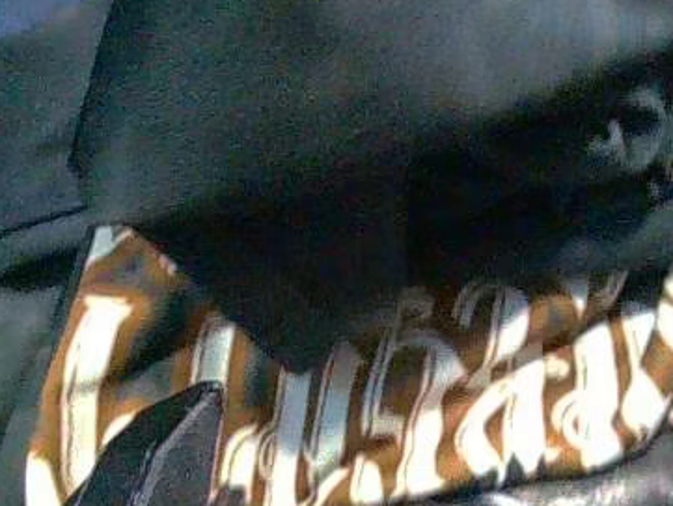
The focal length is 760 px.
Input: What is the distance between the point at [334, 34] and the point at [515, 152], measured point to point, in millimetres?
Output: about 45 millimetres
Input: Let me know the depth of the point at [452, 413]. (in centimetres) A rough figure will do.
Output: about 15 centimetres
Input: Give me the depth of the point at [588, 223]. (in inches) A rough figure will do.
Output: about 6 inches
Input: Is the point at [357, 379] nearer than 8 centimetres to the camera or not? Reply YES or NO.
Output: NO
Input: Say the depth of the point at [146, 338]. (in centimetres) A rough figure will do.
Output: about 15 centimetres
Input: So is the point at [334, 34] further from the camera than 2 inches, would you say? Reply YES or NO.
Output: YES
